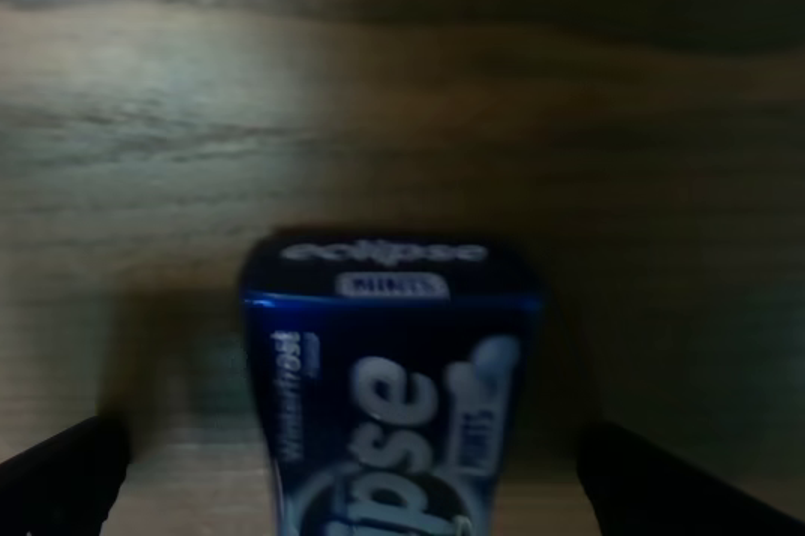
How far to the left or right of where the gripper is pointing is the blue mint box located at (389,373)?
0.5 cm right
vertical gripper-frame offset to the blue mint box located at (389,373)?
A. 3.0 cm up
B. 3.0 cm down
A. 3.0 cm up
